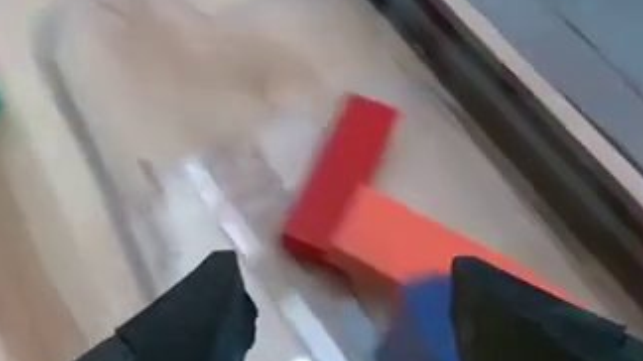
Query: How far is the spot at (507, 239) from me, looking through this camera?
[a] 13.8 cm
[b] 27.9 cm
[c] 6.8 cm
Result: [b]
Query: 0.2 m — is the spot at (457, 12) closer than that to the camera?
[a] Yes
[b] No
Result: [b]
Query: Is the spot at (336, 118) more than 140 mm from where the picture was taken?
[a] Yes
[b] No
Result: [a]
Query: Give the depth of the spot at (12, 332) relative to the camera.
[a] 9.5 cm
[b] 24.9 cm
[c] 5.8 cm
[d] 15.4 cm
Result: [b]
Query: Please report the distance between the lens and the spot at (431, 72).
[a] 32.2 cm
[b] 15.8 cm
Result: [a]
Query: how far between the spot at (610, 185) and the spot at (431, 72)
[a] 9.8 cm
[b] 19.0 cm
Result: [a]
